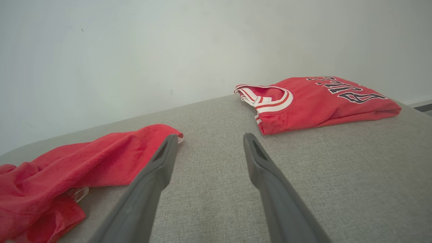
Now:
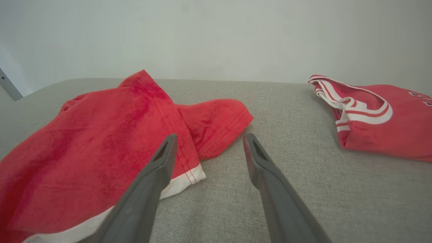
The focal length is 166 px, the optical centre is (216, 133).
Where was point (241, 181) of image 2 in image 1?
[192, 187]
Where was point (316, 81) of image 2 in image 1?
[239, 90]
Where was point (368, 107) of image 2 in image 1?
[272, 99]
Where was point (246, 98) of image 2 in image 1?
[189, 119]
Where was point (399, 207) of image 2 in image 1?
[310, 164]
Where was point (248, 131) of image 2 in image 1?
[193, 144]
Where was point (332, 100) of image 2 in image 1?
[253, 101]
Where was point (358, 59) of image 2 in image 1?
[273, 62]
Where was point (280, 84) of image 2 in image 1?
[216, 99]
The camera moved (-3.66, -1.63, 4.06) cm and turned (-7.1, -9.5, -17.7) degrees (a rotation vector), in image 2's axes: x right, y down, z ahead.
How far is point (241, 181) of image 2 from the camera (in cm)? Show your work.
In image 1: (192, 187)
Lens distortion: small
With the camera's turn undone = (192, 187) rotated by (7.1, 9.5, 17.7) degrees = (208, 159)
Shift in x = 208 − 241 = -33 px
Pixels from centre = 208 − 216 = -8 px
Depth = (focal length × move right − pixels from centre × move ahead) / shift = (166 × (-3.66) − (-8) × 4.06) / (-33) = (-607.56 − (-32.48)) / (-33) = -575.08 / (-33) = 17.4 cm
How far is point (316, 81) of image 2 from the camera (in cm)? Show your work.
In image 1: (239, 90)
Lens distortion: small
With the camera's turn undone = (239, 90) rotated by (7.1, 9.5, 17.7) degrees = (286, 79)
Shift in x = 286 − 316 = -30 px
Pixels from centre = 286 − 216 = 70 px
Depth = (focal length × move right − pixels from centre × move ahead) / shift = (166 × (-3.66) − 70 × 4.06) / (-30) = (-607.56 − 284.2) / (-30) = -891.76 / (-30) = 29.7 cm
